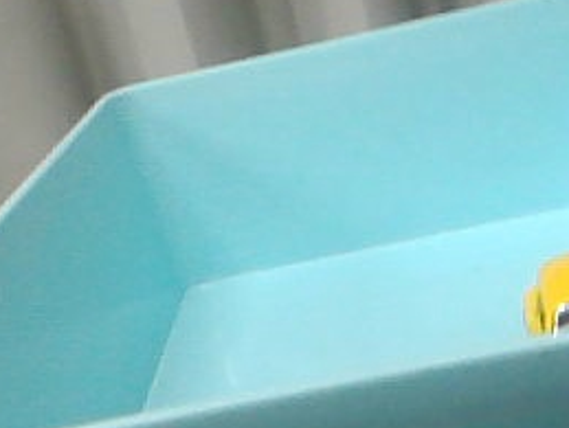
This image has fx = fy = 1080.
- Is it the point at (438, 194) or the point at (464, 376) that's farther from the camera?
- For the point at (438, 194) versus the point at (464, 376), the deeper object is the point at (438, 194).
- Identify whichever of the point at (367, 365) and the point at (196, 303) lies farther from the camera.
- Out of the point at (367, 365) and the point at (196, 303), the one further from the camera is the point at (196, 303).
- Check whether the distance from the camera to the point at (431, 128) exceeds 28 inches. Reply YES or NO.
- NO
